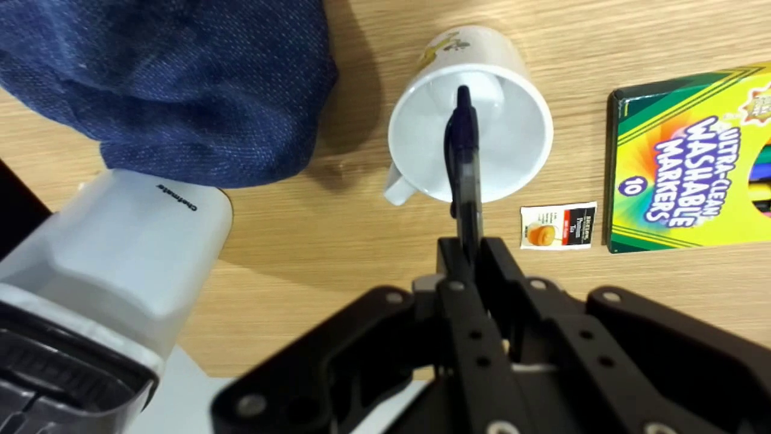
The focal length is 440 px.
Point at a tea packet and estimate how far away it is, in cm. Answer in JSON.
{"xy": [558, 226], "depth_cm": 40.8}
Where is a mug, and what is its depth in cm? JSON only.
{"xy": [523, 132], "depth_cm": 26.4}
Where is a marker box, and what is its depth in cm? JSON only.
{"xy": [680, 168], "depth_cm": 34.1}
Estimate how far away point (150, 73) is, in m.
0.298
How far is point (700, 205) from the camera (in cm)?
36.2
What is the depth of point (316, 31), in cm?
27.5
